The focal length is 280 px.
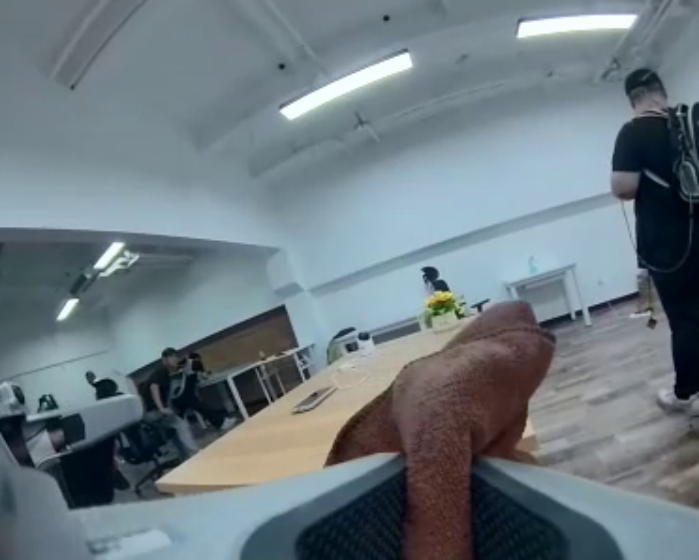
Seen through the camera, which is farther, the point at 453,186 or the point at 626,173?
the point at 453,186

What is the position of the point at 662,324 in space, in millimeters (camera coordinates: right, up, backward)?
(2671, -313, -1479)

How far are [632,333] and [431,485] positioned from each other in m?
2.881

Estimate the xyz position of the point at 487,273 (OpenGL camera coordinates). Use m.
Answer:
(1.654, 0.109, -3.175)

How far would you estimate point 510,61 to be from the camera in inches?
100.59

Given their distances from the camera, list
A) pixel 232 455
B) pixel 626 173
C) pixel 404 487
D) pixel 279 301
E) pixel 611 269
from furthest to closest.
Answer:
pixel 279 301
pixel 611 269
pixel 626 173
pixel 232 455
pixel 404 487

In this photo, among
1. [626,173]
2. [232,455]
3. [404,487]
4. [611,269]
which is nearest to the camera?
[404,487]

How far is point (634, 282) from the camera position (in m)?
2.396

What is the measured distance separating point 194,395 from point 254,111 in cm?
381.2

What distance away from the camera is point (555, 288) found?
9.326ft

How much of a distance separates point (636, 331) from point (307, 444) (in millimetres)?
2775

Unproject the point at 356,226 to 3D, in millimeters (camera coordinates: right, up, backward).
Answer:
(72, 692, -3753)

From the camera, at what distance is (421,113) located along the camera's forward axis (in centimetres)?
321.1

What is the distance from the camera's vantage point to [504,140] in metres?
2.966

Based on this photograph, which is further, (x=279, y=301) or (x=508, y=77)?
(x=279, y=301)

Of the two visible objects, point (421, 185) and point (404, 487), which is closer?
point (404, 487)

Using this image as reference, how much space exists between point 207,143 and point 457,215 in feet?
9.639

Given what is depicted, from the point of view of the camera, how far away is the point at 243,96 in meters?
2.814

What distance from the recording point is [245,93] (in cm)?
278.1

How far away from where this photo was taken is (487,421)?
3.30 inches

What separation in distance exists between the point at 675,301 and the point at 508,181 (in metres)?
2.666

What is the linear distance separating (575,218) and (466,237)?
1406 mm

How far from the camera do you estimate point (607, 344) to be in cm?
169.0
